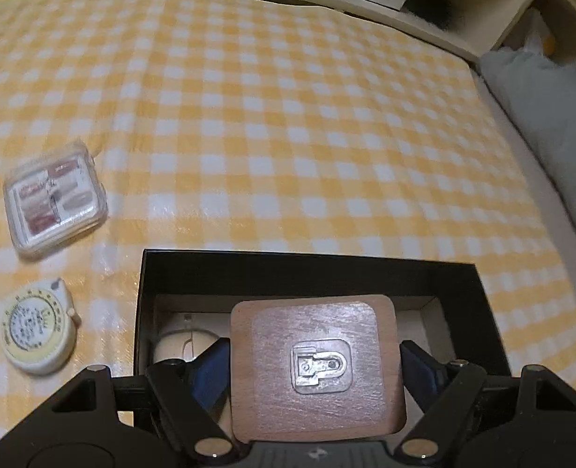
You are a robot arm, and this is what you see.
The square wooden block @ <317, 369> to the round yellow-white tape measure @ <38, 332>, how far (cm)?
Around 15.7 cm.
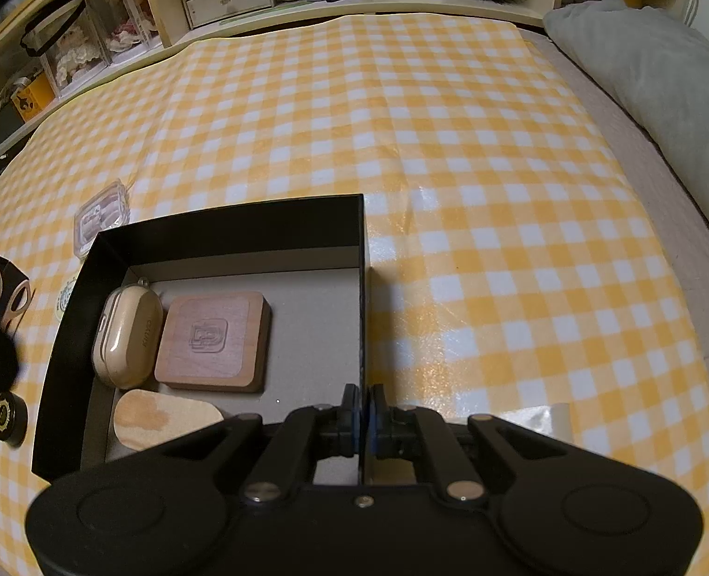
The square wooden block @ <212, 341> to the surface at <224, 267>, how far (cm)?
Around 5.8 cm.
